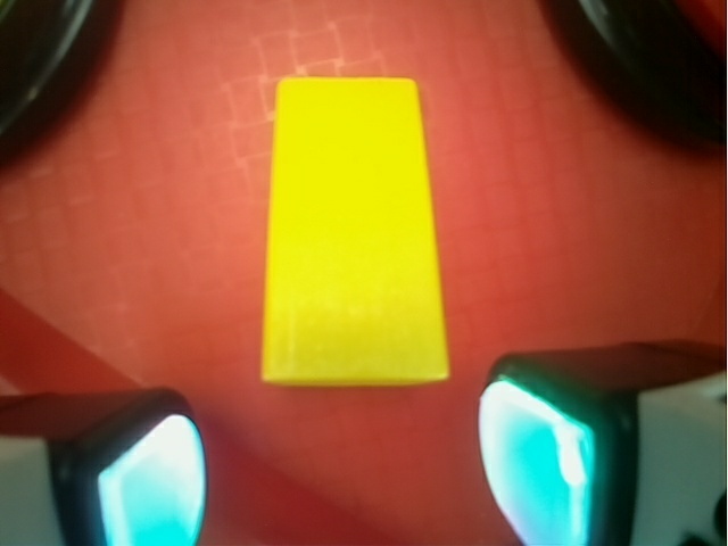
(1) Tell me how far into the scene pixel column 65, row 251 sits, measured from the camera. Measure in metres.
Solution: 0.087 m
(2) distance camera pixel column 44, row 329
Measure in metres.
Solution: 0.087 m
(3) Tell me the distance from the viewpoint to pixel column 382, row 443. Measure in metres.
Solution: 0.089 m
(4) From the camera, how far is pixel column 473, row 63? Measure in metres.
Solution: 0.088 m
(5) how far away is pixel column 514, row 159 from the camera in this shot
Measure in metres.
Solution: 0.089 m
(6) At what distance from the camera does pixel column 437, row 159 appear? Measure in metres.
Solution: 0.089 m
